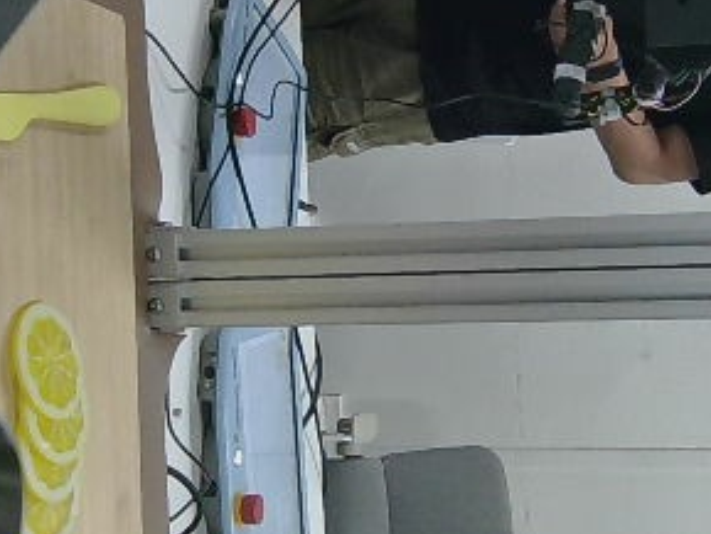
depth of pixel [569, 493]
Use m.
2.62
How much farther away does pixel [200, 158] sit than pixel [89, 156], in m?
0.45
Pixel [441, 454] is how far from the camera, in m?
2.28
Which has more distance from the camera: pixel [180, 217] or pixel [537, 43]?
pixel [537, 43]
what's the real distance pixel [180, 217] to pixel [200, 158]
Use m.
0.07
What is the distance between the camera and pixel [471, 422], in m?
2.67
